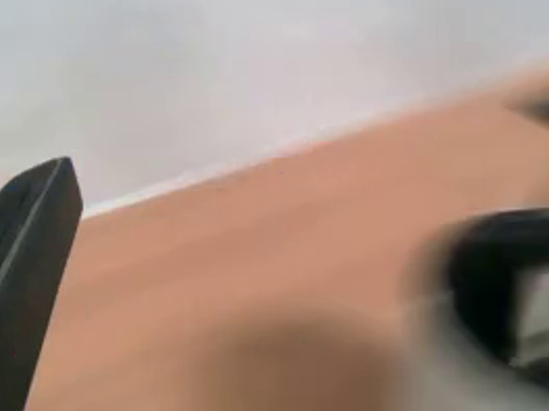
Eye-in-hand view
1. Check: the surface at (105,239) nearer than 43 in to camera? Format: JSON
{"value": true}
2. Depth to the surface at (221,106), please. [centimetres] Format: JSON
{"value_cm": 76.5}
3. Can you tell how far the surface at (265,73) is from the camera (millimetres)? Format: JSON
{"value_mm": 766}
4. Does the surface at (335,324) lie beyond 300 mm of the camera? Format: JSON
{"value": true}
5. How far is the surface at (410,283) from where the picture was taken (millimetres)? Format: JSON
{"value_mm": 646}
